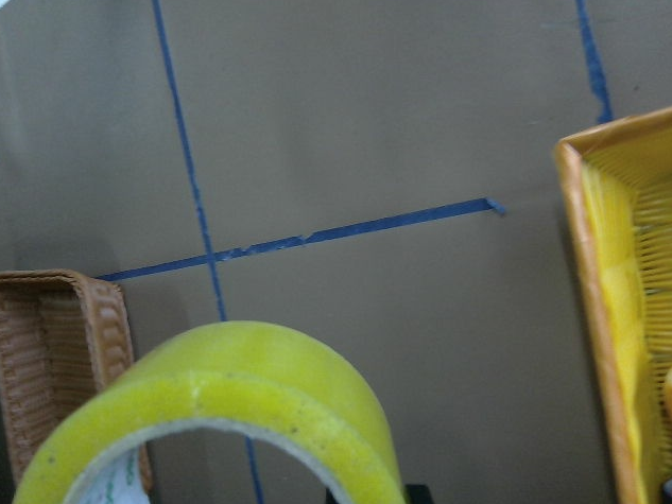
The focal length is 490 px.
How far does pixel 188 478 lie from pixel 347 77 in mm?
504

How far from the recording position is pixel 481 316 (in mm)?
401

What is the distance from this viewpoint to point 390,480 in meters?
0.113

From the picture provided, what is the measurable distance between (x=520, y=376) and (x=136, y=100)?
1.657ft

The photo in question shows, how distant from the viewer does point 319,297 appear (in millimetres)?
479

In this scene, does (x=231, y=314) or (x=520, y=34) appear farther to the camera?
(x=231, y=314)

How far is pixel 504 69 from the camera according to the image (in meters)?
0.370

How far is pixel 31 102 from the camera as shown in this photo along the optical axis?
2.232ft

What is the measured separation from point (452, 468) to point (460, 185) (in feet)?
0.805

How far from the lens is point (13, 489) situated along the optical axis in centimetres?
84.2

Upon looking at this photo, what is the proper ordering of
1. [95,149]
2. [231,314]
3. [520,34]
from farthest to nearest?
[95,149] > [231,314] > [520,34]

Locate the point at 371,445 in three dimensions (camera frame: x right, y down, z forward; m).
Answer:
(0.008, 0.045, 0.115)

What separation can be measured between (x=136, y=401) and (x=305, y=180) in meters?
0.374

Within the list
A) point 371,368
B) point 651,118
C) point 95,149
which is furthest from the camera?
point 95,149

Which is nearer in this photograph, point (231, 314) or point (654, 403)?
point (654, 403)

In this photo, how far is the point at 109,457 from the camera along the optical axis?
4.46 inches

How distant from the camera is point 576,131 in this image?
0.351 m

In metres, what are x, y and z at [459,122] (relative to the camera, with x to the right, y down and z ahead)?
(0.098, -0.103, 0.391)

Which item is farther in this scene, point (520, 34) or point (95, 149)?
point (95, 149)

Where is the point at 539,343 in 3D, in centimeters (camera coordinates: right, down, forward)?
(15.8, 7.1, 38.0)

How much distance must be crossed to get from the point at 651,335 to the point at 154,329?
51.8 cm

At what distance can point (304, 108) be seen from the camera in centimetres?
46.2

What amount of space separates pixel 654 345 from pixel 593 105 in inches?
6.73
